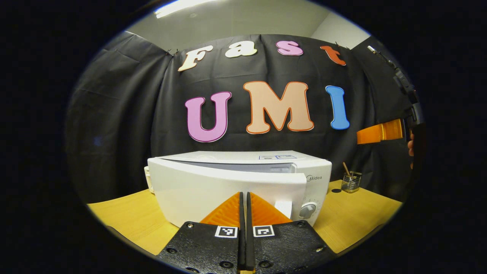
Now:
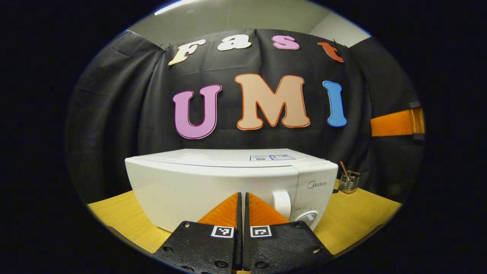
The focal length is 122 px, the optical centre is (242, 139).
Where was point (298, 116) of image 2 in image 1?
[303, 120]
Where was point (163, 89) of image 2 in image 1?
[175, 94]
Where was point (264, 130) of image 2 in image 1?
[271, 134]
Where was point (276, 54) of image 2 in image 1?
[280, 61]
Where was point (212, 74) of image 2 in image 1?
[221, 81]
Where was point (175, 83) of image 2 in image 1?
[187, 89]
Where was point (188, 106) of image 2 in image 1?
[200, 111]
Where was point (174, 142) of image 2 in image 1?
[187, 145]
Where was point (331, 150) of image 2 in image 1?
[335, 151]
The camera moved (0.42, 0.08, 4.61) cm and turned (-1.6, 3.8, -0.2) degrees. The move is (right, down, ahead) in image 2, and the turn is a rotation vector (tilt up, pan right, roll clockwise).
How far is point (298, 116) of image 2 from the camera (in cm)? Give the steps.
Match in image 1: (303, 120)
Lens distortion: too large to triangulate
Estimated depth: about 48.4 cm
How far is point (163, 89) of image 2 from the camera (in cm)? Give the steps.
Match in image 1: (175, 94)
Lens distortion: too large to triangulate
Estimated depth: about 60.2 cm
